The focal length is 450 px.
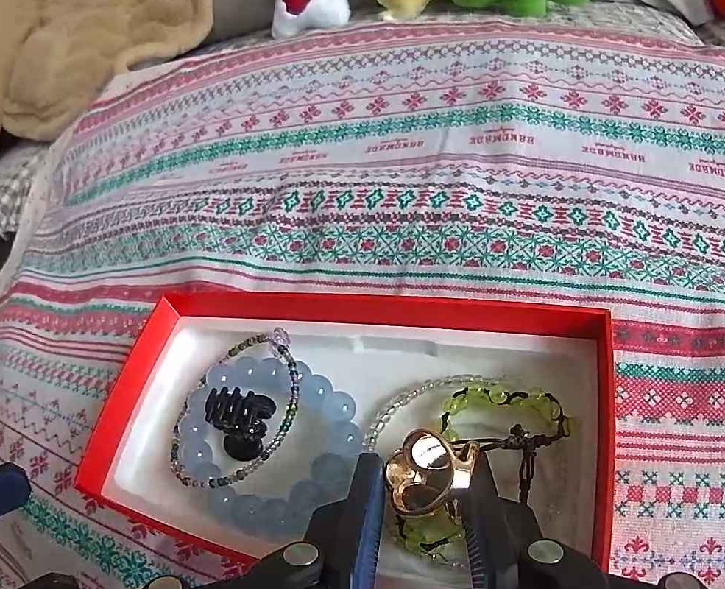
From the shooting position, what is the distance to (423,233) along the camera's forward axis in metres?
0.227

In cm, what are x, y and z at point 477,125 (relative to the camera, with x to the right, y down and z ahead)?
(7.3, -11.5, 28.3)

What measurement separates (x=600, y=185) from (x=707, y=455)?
162 mm

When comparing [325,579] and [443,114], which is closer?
[325,579]

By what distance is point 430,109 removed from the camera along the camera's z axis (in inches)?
12.17

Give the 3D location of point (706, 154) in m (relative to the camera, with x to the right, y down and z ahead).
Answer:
(0.219, -0.102, 0.225)

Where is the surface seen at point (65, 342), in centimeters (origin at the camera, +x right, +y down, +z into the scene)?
(-21.1, 2.6, 26.8)

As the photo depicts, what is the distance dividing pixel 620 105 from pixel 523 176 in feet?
0.347

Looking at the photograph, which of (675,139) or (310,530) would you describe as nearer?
(310,530)

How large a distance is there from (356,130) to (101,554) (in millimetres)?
316

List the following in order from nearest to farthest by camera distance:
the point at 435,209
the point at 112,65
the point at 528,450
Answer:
1. the point at 528,450
2. the point at 435,209
3. the point at 112,65

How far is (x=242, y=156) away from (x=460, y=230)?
0.738 ft

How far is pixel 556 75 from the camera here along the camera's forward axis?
0.285 meters

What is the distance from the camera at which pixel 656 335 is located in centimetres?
16.6

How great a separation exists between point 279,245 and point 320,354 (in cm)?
10.9

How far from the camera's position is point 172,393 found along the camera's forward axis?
0.180 m

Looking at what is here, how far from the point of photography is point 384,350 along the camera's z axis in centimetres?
16.2

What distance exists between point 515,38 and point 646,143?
0.143 m

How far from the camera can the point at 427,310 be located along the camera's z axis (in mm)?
152

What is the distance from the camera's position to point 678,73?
25.7cm

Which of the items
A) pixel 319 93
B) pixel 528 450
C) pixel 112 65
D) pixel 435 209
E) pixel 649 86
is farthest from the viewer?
pixel 112 65

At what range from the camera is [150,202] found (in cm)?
32.9
